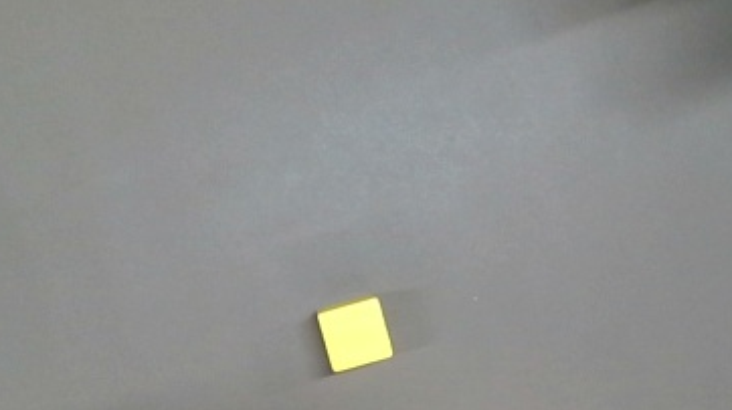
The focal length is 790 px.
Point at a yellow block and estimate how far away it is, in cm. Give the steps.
Location: (352, 330)
Edges: (346, 303), (363, 363)
Size in the image = √((363 - 346)² + (363 - 303)²) = 62 px
Actual size ≈ 5.0 cm
Distance = focal length · actual size / size in the image = 790 · 5.0 / 62 = 63.7 cm
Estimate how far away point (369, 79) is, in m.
0.649
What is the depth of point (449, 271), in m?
0.671
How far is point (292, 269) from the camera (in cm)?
65.7
